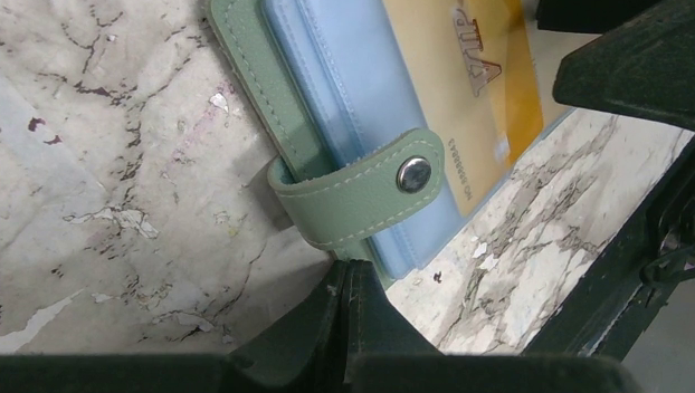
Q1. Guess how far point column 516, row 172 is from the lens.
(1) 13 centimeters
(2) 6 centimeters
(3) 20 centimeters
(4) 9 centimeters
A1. (3) 20 centimeters

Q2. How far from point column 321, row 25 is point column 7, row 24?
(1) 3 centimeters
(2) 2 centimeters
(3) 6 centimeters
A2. (3) 6 centimeters

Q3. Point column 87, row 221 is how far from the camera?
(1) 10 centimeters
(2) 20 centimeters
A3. (1) 10 centimeters

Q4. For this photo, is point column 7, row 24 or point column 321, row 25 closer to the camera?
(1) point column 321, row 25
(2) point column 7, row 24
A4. (2) point column 7, row 24

